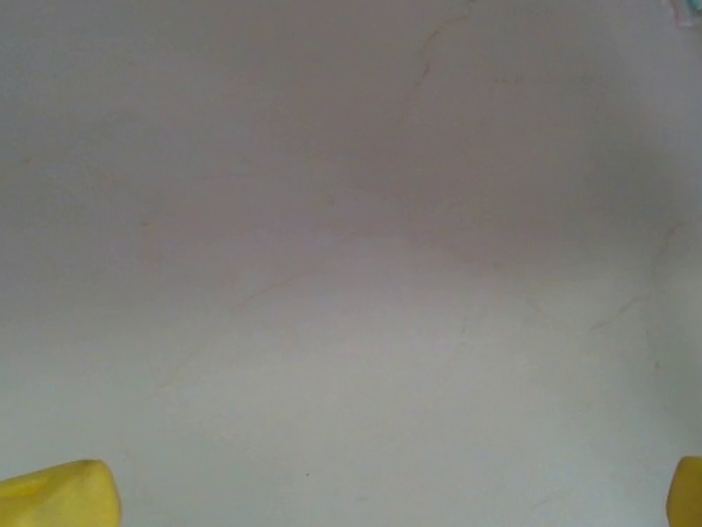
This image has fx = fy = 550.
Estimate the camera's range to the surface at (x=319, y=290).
9in.
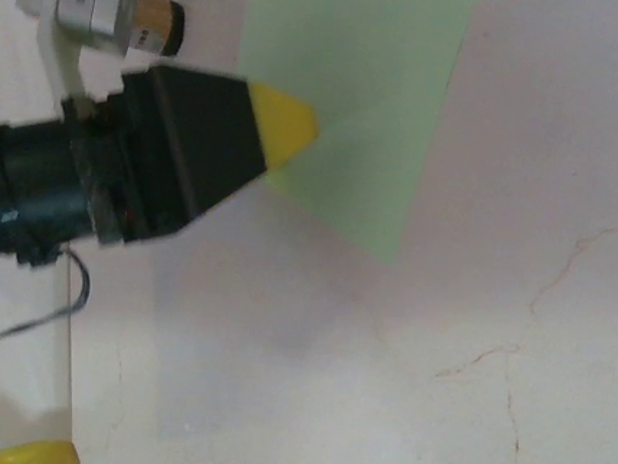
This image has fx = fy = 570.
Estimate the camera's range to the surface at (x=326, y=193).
12in.
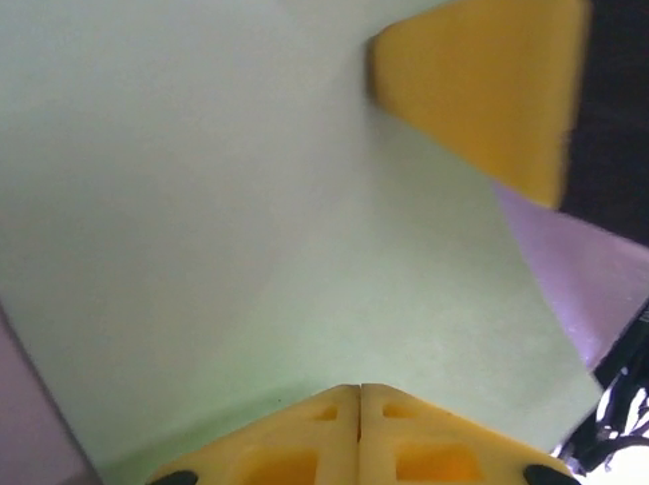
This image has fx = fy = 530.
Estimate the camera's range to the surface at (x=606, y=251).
9in.
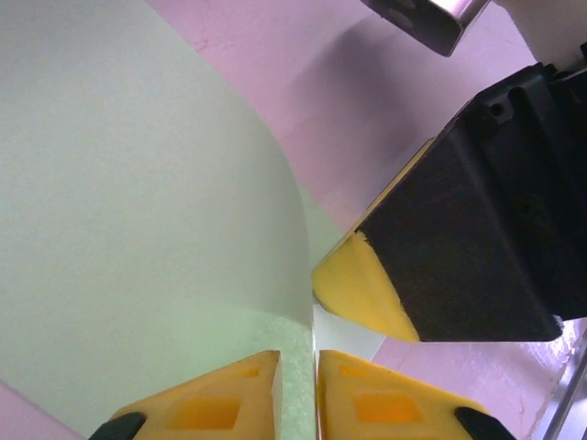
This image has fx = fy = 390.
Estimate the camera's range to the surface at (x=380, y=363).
6in.
